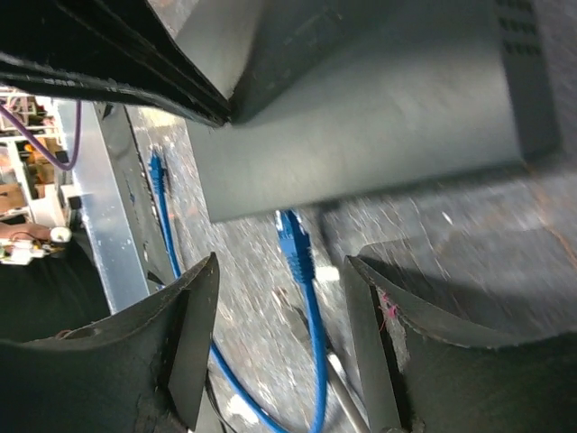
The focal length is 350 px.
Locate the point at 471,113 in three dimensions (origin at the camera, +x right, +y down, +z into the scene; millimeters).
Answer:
(40, -23, 77)

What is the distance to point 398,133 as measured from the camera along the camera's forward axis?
0.302 feet

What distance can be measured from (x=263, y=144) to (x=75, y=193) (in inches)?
32.44

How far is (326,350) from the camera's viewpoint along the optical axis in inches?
7.18

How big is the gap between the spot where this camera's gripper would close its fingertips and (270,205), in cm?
2.6

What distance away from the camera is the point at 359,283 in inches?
4.76

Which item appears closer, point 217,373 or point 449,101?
point 449,101

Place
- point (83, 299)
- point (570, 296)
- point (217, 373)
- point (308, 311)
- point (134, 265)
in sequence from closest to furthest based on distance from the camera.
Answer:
point (570, 296), point (308, 311), point (217, 373), point (134, 265), point (83, 299)

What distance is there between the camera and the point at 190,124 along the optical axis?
0.19 m

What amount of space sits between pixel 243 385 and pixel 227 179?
19.4 centimetres

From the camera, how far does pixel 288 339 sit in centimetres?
21.2

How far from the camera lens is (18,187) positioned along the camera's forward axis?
315.7 cm

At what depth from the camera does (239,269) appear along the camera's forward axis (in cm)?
24.2

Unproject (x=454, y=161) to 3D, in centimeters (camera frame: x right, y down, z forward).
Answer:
(3.9, -1.3, 8.2)

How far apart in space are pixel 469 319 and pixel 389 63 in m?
0.09

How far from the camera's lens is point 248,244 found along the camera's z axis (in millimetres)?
224

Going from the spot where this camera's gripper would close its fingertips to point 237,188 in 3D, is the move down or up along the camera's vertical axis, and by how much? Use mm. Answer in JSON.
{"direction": "up", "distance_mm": 34}

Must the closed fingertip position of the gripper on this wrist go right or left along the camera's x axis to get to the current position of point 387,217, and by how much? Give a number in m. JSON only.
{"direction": "right", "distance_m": 0.040}

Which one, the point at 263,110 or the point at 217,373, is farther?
the point at 217,373

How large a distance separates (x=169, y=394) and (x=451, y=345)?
65 millimetres

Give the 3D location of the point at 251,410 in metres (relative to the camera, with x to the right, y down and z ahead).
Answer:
(-0.029, 0.158, 0.286)

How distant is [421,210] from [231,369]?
242mm

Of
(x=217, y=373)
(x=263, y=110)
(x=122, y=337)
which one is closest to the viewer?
(x=122, y=337)

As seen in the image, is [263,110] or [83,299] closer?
[263,110]

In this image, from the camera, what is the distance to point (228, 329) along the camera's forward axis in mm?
283

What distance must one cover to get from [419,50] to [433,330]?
0.210 feet

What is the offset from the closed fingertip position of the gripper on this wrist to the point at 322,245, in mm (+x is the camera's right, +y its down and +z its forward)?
(19, -7, 18)
